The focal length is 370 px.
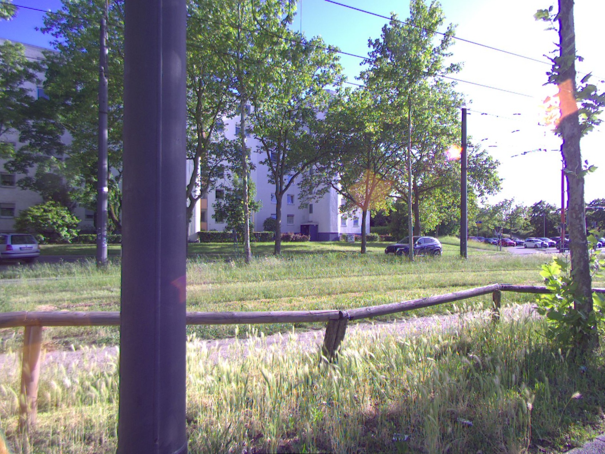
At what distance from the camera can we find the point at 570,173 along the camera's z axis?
4307 millimetres

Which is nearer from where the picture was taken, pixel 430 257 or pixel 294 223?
pixel 430 257

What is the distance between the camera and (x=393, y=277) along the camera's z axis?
10.9 meters

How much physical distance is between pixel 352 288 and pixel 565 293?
5295 mm

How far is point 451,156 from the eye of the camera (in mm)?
29479

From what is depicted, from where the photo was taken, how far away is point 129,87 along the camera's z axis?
5.89ft

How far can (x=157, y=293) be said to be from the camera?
7.72 metres

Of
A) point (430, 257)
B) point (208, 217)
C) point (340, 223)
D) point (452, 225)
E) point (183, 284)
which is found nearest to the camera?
point (183, 284)

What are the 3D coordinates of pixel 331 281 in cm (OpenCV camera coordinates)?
(79, 141, 998)

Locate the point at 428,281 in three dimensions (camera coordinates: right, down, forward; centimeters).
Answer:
(351, 148, 1041)

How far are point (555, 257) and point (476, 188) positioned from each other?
3502 cm

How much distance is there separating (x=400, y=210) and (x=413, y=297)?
1693 inches

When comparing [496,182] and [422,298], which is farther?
[496,182]

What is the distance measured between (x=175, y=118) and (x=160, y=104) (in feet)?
0.40

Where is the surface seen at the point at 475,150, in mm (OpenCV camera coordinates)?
(14849, -6304, 32147)

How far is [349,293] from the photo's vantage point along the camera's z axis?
8367mm

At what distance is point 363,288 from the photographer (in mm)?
9473

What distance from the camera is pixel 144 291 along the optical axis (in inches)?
297

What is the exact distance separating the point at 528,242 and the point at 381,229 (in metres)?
24.2

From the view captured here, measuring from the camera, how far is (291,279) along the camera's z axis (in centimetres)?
1074

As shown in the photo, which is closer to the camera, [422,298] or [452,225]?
[422,298]

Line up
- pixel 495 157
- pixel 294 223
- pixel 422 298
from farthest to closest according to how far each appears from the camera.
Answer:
1. pixel 294 223
2. pixel 495 157
3. pixel 422 298

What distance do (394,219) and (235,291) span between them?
42231 millimetres
